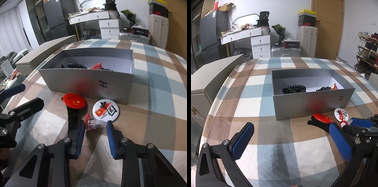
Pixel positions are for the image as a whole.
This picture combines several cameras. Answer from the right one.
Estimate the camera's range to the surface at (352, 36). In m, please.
1.231
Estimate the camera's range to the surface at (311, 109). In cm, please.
16.6
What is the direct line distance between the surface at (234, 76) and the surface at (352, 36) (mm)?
2315
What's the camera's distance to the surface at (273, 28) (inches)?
58.2
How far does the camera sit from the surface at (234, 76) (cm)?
32.8
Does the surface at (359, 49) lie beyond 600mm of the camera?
Yep
